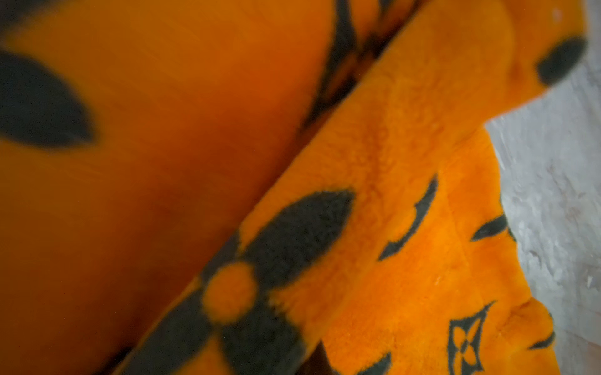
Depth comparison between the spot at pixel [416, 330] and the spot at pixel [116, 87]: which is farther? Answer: the spot at pixel [416, 330]
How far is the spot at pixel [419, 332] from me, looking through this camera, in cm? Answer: approx. 13.3 cm
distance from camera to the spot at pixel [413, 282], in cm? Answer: approx. 12.7 cm
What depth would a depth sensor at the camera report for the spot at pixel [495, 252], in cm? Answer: approx. 15.4 cm
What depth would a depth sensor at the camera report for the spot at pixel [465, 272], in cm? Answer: approx. 14.5 cm
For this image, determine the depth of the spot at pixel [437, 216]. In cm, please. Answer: approx. 12.9 cm
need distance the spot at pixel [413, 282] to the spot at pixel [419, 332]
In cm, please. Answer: approx. 3.4 cm
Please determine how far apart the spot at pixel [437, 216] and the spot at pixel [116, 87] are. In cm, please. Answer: approx. 16.2 cm
